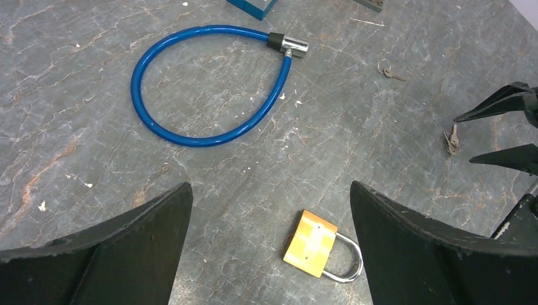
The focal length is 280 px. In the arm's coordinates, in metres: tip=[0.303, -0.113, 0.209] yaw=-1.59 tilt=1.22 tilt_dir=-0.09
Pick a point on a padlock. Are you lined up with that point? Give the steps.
Padlock: pixel (307, 254)
Spot straight below the gripper: (239, 220)
Offset right in the picture ≈ 0.080 m
Offset up in the picture ≈ -0.039 m
Picture right, in the arm's axes = (cos(yaw), sin(yaw)) = (cos(-1.59), sin(-1.59)) = (-0.019, -1.000)
Picture up, in the arm's axes = (-sin(yaw), cos(yaw)) = (1.000, -0.019)
Move = offset right * picture right + offset up * picture up = 0.080 * (-0.019, -1.000) + (-0.039) * (1.000, -0.019) = (-0.041, -0.079) m
New position = tip + move = (0.303, -0.113) + (-0.041, -0.079) = (0.262, -0.192) m
Distance to move = sqrt((-0.041)^2 + (-0.079)^2) = 0.089 m
Lined up (within 0.02 m)? 0.089 >= 0.02, so no
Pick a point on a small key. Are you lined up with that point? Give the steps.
Small key: pixel (387, 72)
Spot straight below the gripper: (239, 220)
Offset right in the picture ≈ 0.237 m
Offset up in the picture ≈ 0.243 m
Picture right, in the arm's axes = (cos(yaw), sin(yaw)) = (cos(-1.59), sin(-1.59)) = (-0.019, -1.000)
Picture up, in the arm's axes = (-sin(yaw), cos(yaw)) = (1.000, -0.019)
Move = offset right * picture right + offset up * picture up = 0.237 * (-0.019, -1.000) + 0.243 * (1.000, -0.019) = (0.238, -0.242) m
New position = tip + move = (0.303, -0.113) + (0.238, -0.242) = (0.541, -0.355) m
Distance to move = sqrt(0.238^2 + (-0.242)^2) = 0.339 m
Lined up (within 0.02 m)? 0.339 >= 0.02, so no
